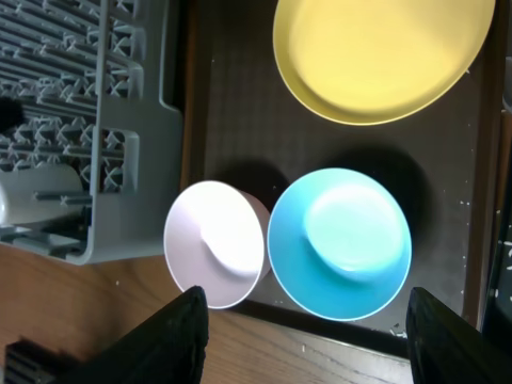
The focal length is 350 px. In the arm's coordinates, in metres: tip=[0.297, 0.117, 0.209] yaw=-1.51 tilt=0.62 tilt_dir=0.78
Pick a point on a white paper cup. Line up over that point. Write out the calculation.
White paper cup: at (11, 207)
Going straight down, the gripper lands at: (408, 241)
Offset right in the picture ≈ -0.422 m
Offset up in the picture ≈ 0.022 m
Picture right, in the arm's axes = (cos(yaw), sin(yaw)) = (cos(-1.51), sin(-1.51)) = (0.061, -0.998)
Picture up, in the arm's axes = (-sin(yaw), cos(yaw)) = (0.998, 0.061)
Move = offset right × picture right + offset up × picture up = -0.422 × (0.061, -0.998) + 0.022 × (0.998, 0.061) = (-0.004, 0.422) m
Target = tip + move = (0.297, 0.117) + (-0.004, 0.422) = (0.293, 0.539) m
Length of the move = √((-0.004)² + 0.422²) = 0.422 m
Already lined up (within 0.02 m)? 0.422 ≥ 0.02, so no
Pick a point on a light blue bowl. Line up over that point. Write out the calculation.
Light blue bowl: at (340, 252)
Going straight down, the gripper lands at: (408, 241)
Offset right in the picture ≈ -0.065 m
Offset up in the picture ≈ -0.017 m
Picture right, in the arm's axes = (cos(yaw), sin(yaw)) = (cos(-1.51), sin(-1.51)) = (0.061, -0.998)
Picture up, in the arm's axes = (-sin(yaw), cos(yaw)) = (0.998, 0.061)
Move = offset right × picture right + offset up × picture up = -0.065 × (0.061, -0.998) + (-0.017) × (0.998, 0.061) = (-0.021, 0.064) m
Target = tip + move = (0.297, 0.117) + (-0.021, 0.064) = (0.276, 0.181) m
Length of the move = √((-0.021)² + 0.064²) = 0.067 m
Already lined up (within 0.02 m)? 0.067 ≥ 0.02, so no
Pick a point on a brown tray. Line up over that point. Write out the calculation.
Brown tray: at (259, 142)
Going straight down, the gripper lands at: (408, 241)
Offset right in the picture ≈ -0.153 m
Offset up in the picture ≈ 0.089 m
Picture right, in the arm's axes = (cos(yaw), sin(yaw)) = (cos(-1.51), sin(-1.51)) = (0.061, -0.998)
Picture up, in the arm's axes = (-sin(yaw), cos(yaw)) = (0.998, 0.061)
Move = offset right × picture right + offset up × picture up = -0.153 × (0.061, -0.998) + 0.089 × (0.998, 0.061) = (0.079, 0.158) m
Target = tip + move = (0.297, 0.117) + (0.079, 0.158) = (0.376, 0.275) m
Length of the move = √(0.079² + 0.158²) = 0.177 m
Already lined up (within 0.02 m)? 0.177 ≥ 0.02, so no
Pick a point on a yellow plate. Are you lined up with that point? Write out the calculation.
Yellow plate: at (373, 54)
Going straight down, the gripper lands at: (408, 241)
Offset right in the picture ≈ -0.032 m
Offset up in the picture ≈ 0.158 m
Picture right, in the arm's axes = (cos(yaw), sin(yaw)) = (cos(-1.51), sin(-1.51)) = (0.061, -0.998)
Picture up, in the arm's axes = (-sin(yaw), cos(yaw)) = (0.998, 0.061)
Move = offset right × picture right + offset up × picture up = -0.032 × (0.061, -0.998) + 0.158 × (0.998, 0.061) = (0.156, 0.042) m
Target = tip + move = (0.297, 0.117) + (0.156, 0.042) = (0.453, 0.159) m
Length of the move = √(0.156² + 0.042²) = 0.162 m
Lined up (within 0.02 m)? 0.162 ≥ 0.02, so no
